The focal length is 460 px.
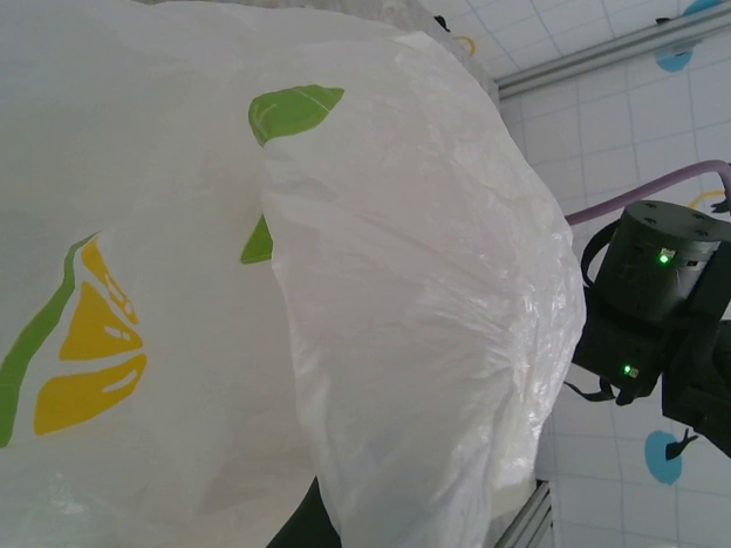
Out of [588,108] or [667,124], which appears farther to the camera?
[588,108]

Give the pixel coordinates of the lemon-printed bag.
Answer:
(400, 285)

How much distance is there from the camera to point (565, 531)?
80.4 centimetres

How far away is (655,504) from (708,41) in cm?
72.9

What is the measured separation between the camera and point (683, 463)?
2.328 feet

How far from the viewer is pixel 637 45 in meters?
0.730

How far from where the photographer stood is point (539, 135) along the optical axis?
2.745ft

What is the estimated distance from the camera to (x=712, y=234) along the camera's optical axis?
0.264 meters

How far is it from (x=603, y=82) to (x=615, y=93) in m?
0.028

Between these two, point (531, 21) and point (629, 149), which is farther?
point (629, 149)

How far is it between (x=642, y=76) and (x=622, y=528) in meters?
0.747

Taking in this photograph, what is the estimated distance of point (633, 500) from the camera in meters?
0.748

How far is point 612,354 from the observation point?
308 mm

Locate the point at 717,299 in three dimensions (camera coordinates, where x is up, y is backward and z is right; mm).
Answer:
(-15, -265, 204)

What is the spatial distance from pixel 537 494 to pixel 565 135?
0.626 m

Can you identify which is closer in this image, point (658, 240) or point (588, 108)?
point (658, 240)

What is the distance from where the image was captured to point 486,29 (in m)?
0.692

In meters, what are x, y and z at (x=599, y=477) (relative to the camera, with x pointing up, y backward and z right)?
(-0.345, -0.774, 0.397)
